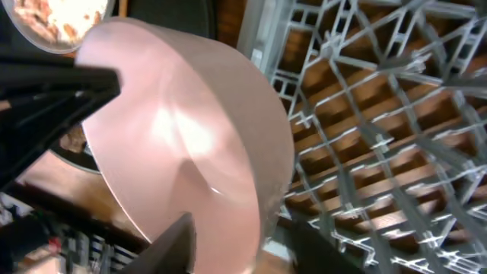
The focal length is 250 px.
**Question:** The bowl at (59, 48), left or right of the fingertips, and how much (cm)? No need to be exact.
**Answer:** 25 to the left

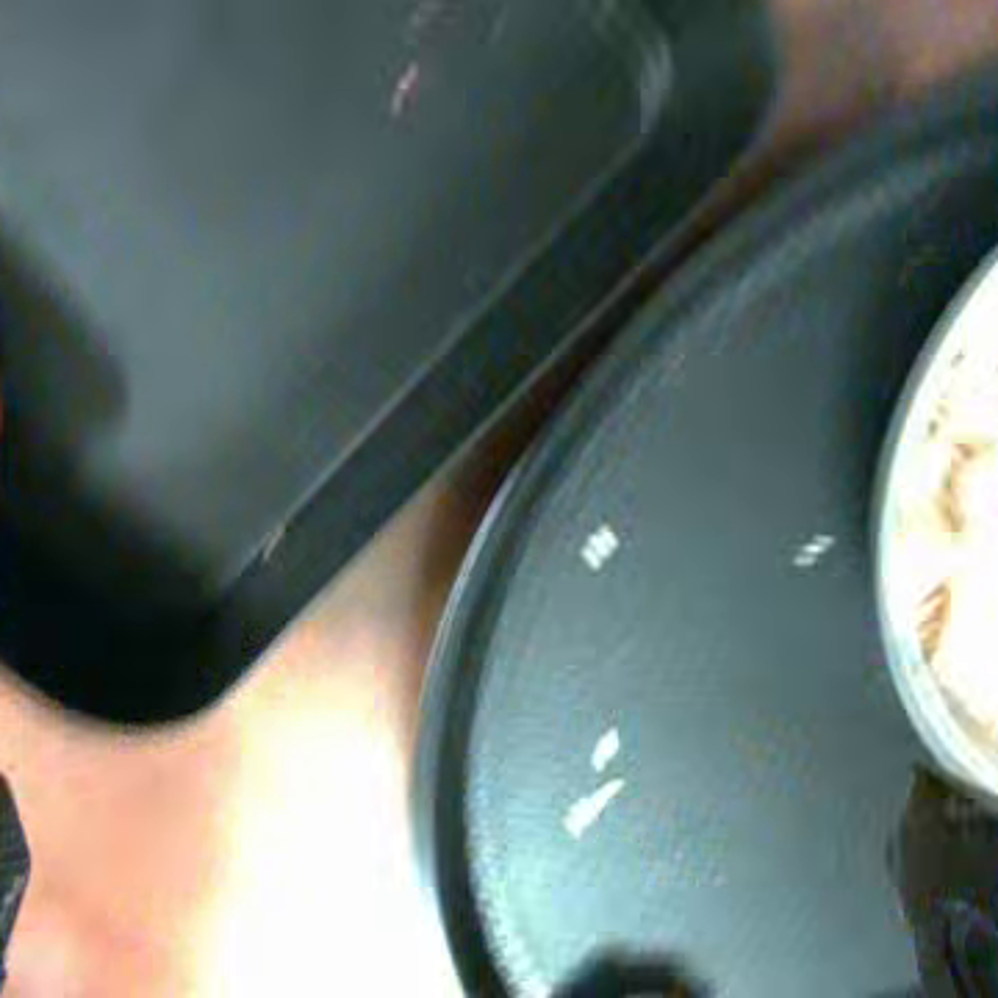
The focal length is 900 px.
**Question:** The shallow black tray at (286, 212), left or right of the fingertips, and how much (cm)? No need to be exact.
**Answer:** 4 to the left

